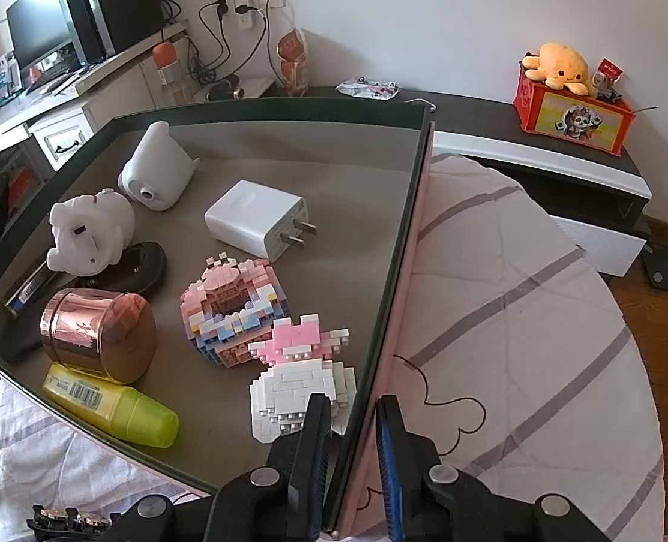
> Estimate the camera's range to the surface at 95,325. Roughly is fine.
142 mm
> Looking at this photo, what's the depth of the surface at 65,346? Roughly is fine.
146 mm
> Find the distance between the surface at 529,329 and the camera. Roughly is fine.
168 mm
> Is the separation between the surface at 523,228 and the camera under 300 mm?
yes
> Which has the larger depth value, the surface at 522,523 or the surface at 494,323?
the surface at 494,323
> Distance, the surface at 65,346 to the surface at 271,331? Roughly is fine.
108 mm
> How far does the camera sit from the surface at 271,331? Roughly is fine.
159 mm
> What is the distance between the surface at 95,325 and the surface at 494,323, measured point to point? Roughly is fine.
193 mm
